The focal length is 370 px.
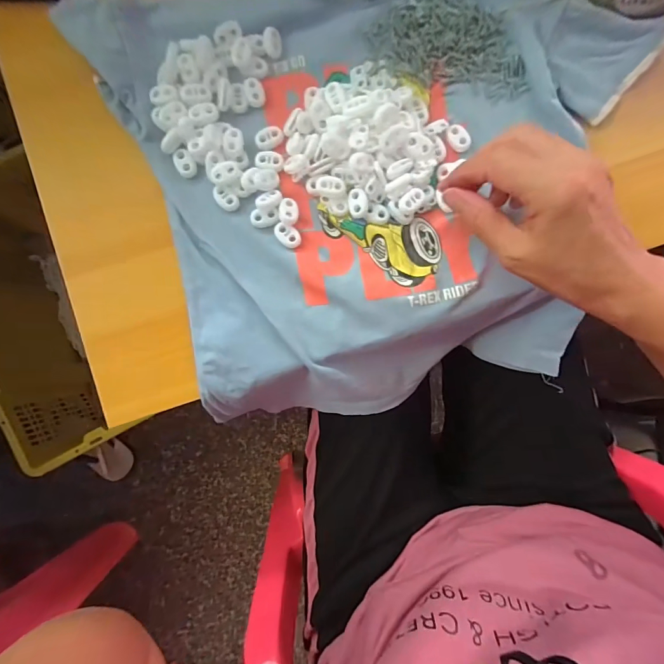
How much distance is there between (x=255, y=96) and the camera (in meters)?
0.291

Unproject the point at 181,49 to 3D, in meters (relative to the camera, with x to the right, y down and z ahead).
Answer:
(-0.117, -0.220, 0.288)

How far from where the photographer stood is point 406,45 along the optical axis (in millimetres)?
295

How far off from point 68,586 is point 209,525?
0.822 feet

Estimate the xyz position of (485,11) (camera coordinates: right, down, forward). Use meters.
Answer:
(0.125, -0.263, 0.303)

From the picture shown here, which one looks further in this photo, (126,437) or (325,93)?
(126,437)

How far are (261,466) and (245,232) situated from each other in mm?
643

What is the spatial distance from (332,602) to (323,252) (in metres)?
0.327

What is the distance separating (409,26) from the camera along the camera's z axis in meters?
0.295

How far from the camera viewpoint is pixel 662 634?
0.174 m

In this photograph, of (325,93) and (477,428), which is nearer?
(325,93)

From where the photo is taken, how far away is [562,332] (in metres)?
0.320

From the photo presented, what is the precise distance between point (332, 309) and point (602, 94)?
0.278 metres

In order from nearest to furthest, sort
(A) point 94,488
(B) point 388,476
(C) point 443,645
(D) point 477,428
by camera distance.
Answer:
1. (C) point 443,645
2. (B) point 388,476
3. (D) point 477,428
4. (A) point 94,488

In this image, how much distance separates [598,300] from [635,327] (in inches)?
1.07

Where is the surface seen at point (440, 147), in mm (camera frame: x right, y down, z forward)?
(85, -146, 292)

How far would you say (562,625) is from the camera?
20.6 cm

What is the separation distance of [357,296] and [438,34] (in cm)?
22.0

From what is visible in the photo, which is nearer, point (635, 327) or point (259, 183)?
point (635, 327)

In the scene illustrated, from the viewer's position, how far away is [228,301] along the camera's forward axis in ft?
0.935

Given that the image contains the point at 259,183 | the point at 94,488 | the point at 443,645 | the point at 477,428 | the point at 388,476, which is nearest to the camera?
the point at 443,645

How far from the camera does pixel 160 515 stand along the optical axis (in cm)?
80.0

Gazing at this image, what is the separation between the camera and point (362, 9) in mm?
293
